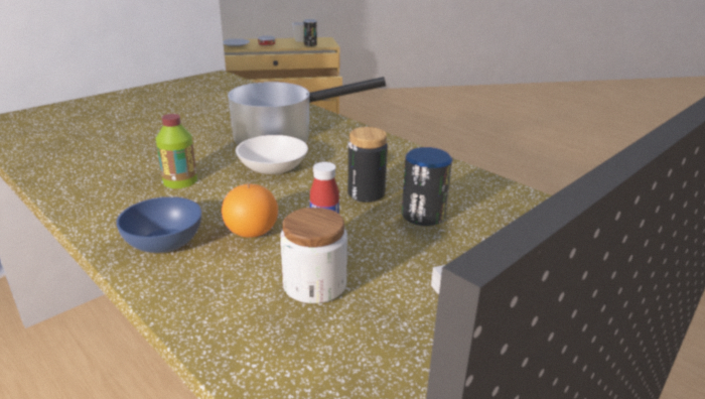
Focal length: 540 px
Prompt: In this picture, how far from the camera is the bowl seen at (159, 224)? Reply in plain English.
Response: Along the camera's viewing axis, the bowl seen at (159, 224) is 83.9 centimeters out.

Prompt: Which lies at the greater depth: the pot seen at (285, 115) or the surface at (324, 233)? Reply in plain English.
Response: Between the pot seen at (285, 115) and the surface at (324, 233), the greater distance from the camera belongs to the pot seen at (285, 115).

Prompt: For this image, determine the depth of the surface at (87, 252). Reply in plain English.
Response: The distance between the lens and the surface at (87, 252) is 78.8 centimeters.

